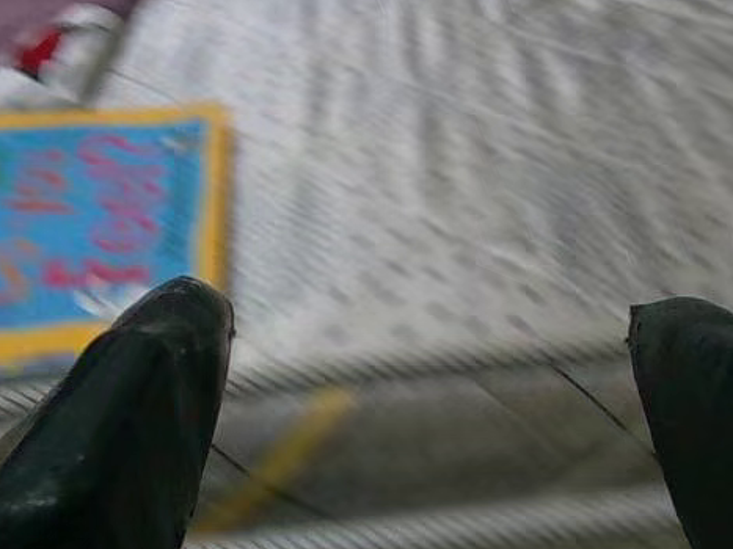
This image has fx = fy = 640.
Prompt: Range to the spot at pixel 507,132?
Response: 367 mm

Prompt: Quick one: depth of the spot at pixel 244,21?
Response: 482 mm

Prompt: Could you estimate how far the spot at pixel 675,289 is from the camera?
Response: 278 mm

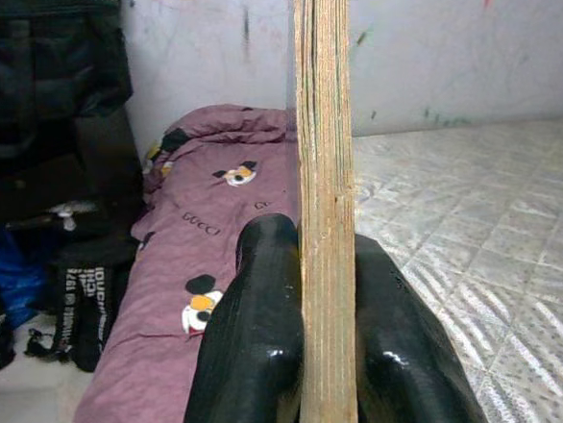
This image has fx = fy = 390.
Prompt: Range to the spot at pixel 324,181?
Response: 70 mm

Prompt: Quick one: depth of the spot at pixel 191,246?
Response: 803 mm

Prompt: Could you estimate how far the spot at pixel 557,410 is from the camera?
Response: 472 mm

